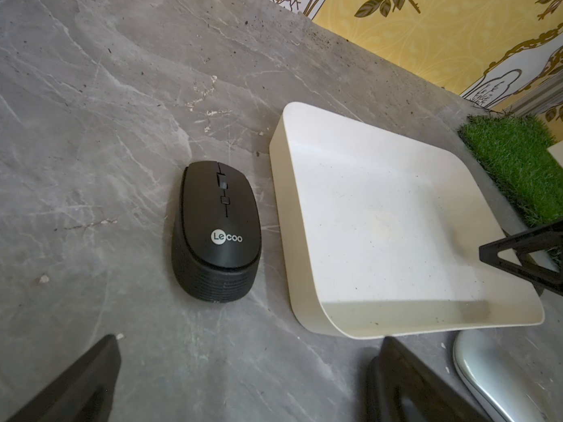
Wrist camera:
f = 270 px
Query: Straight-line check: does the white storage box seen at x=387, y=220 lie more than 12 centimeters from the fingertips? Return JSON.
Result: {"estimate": true}
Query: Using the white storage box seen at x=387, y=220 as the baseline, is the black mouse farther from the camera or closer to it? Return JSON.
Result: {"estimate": "closer"}
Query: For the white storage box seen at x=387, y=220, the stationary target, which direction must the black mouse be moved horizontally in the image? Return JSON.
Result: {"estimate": "right"}
